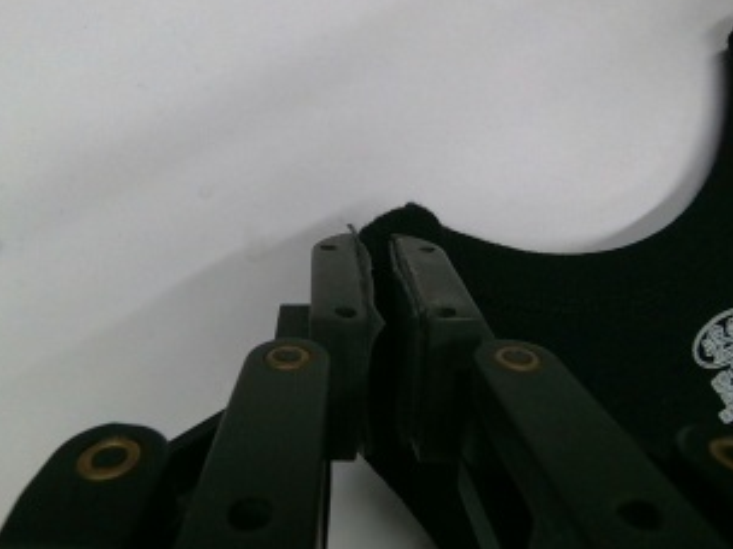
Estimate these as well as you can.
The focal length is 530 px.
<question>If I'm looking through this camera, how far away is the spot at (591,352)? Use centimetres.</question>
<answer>13.3cm</answer>
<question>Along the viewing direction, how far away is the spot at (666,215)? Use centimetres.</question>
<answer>15.1cm</answer>
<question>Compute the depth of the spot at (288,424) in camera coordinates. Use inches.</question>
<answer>2.5in</answer>
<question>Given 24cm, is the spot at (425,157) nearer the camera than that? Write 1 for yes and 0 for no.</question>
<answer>1</answer>
